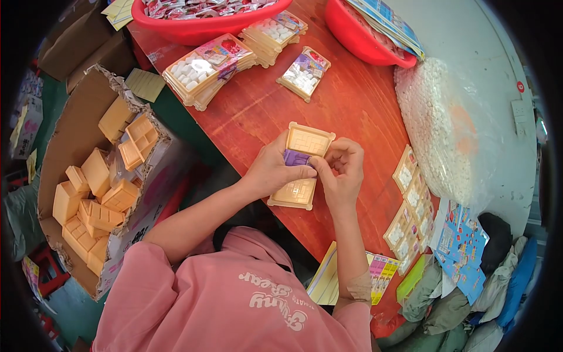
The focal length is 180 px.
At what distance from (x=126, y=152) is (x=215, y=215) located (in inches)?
13.77

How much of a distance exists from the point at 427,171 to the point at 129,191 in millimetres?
904

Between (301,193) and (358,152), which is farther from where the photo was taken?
(301,193)

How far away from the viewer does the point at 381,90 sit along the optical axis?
40.1 centimetres

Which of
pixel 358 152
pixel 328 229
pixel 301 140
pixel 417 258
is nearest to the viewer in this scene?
pixel 358 152

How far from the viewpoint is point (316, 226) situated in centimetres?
35.7

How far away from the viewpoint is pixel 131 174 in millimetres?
430

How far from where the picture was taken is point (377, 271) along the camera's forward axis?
0.424 meters

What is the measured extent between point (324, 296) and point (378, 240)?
0.206 metres

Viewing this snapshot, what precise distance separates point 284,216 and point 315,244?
9.5cm

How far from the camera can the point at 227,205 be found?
25.3 centimetres

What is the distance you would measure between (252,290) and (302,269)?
23.6cm

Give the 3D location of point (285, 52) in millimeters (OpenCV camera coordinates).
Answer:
(18, -291, 318)

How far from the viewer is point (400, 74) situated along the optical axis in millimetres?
387

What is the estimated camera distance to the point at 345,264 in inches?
11.46

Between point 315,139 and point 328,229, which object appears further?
point 328,229

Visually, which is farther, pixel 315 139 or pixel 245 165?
pixel 245 165

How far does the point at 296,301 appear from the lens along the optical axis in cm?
24.2

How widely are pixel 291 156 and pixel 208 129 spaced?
0.152 meters

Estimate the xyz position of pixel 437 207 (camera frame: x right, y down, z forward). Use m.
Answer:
(0.708, 0.098, 0.550)

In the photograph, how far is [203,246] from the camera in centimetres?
31.6

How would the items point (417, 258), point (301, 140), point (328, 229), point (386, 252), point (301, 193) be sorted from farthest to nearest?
1. point (417, 258)
2. point (386, 252)
3. point (328, 229)
4. point (301, 193)
5. point (301, 140)

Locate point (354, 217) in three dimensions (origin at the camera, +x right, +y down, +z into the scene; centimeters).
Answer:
(13.2, 5.4, 28.1)
